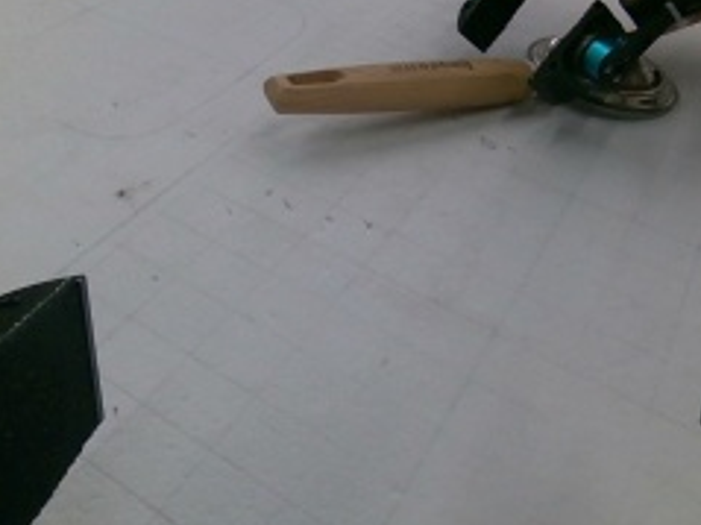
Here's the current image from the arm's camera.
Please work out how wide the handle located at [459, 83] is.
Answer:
About 1.8 cm
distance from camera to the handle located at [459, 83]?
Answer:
About 26.2 cm
